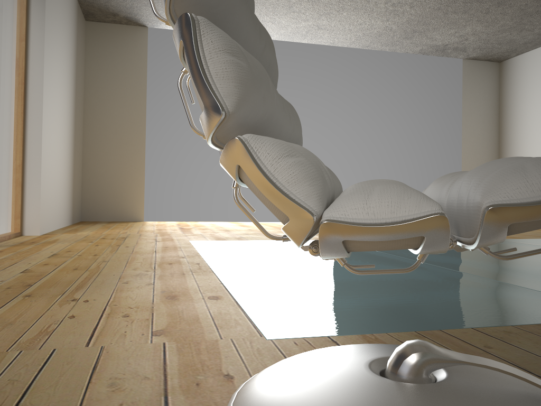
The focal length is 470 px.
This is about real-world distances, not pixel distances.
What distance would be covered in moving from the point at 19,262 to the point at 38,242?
3.28 ft

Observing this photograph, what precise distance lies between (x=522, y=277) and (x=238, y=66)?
194 centimetres

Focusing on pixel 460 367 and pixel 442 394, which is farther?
pixel 460 367

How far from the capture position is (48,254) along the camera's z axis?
2.51 metres

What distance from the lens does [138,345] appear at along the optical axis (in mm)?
1012

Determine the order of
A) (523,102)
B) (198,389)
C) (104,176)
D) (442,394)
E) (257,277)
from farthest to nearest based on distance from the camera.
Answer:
1. (523,102)
2. (104,176)
3. (257,277)
4. (198,389)
5. (442,394)

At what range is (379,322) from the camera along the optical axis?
1.23 metres

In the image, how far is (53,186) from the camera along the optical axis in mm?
4111

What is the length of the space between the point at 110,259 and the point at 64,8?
3.12 m

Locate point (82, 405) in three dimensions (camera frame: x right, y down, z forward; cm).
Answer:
(-29, 33, 72)

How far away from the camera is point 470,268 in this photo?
2255 mm

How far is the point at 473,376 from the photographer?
70cm

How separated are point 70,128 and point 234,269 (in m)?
3.50

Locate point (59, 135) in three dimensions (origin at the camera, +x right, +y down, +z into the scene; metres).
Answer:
(-1.95, -0.49, 4.34)

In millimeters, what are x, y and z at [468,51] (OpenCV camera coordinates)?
(2820, -1952, 6657)

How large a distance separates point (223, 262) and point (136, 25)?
4524mm

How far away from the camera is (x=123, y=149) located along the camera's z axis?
581 cm

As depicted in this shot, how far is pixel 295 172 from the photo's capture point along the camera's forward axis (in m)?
0.48

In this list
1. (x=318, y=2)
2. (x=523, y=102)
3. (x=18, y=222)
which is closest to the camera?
(x=18, y=222)

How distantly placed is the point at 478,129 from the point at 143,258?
6118 mm

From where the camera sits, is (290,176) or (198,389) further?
(198,389)

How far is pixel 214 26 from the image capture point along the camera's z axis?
0.51 meters

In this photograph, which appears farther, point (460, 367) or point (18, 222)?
point (18, 222)
